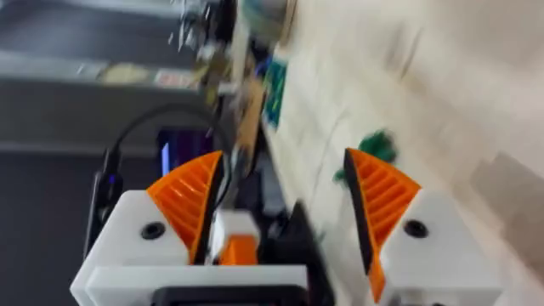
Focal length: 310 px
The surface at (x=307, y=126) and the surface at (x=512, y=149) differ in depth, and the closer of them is the surface at (x=512, y=149).
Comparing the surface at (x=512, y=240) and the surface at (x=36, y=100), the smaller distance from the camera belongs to the surface at (x=512, y=240).
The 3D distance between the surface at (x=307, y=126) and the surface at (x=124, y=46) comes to 191 in.
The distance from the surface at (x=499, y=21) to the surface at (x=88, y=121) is 155 in.
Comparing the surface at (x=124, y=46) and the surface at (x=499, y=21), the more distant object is the surface at (x=124, y=46).
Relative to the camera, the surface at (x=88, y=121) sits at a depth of 136 in.
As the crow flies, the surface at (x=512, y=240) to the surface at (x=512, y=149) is 2 in.
